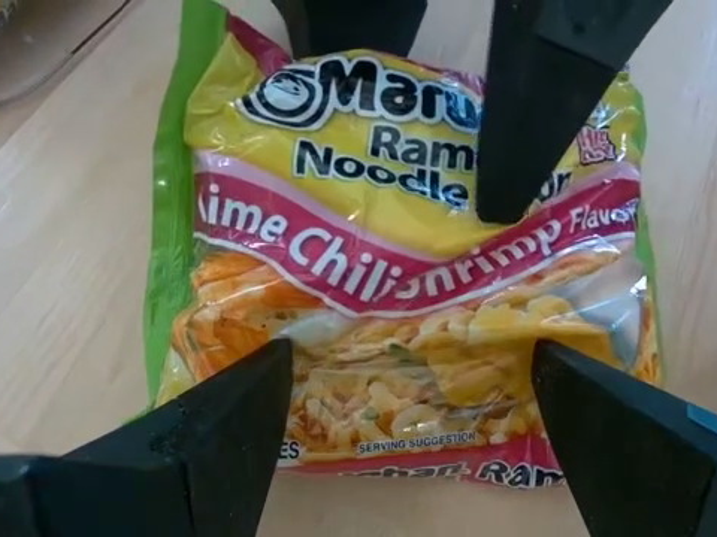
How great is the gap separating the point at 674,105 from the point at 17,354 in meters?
0.240

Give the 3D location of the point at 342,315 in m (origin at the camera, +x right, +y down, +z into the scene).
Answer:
(-0.004, 0.011, 0.109)

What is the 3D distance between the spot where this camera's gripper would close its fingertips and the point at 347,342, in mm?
15

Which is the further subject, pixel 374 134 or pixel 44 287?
pixel 44 287

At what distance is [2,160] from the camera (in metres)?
0.181

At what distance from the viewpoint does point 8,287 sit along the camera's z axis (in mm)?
159

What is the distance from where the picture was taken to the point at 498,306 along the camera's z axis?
109 mm

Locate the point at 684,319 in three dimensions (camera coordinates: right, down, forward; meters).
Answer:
(0.098, 0.016, 0.143)

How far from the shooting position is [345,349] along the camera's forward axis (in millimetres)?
110

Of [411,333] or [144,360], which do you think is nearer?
[411,333]

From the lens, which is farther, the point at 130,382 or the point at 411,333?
the point at 130,382

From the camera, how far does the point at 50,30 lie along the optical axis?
20.7cm

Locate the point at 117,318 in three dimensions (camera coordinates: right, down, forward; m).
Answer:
(-0.076, 0.016, 0.152)

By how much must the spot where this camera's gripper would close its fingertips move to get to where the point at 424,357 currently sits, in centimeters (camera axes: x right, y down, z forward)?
(0.4, 0.0, 0.2)

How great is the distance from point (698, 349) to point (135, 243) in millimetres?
180

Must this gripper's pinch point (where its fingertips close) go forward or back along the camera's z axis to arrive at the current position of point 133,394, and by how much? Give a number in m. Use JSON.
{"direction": "forward", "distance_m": 0.033}

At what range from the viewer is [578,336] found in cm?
10.6

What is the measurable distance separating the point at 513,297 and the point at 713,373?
0.076m

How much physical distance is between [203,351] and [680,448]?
3.58 inches

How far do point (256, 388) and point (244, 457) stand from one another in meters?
0.011

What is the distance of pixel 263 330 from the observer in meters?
0.110

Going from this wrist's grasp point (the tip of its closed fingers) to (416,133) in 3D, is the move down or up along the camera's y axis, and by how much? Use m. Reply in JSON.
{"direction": "up", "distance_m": 0.053}

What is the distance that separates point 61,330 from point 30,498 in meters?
0.135

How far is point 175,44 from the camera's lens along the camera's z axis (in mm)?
201

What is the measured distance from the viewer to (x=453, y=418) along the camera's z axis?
11.6 cm
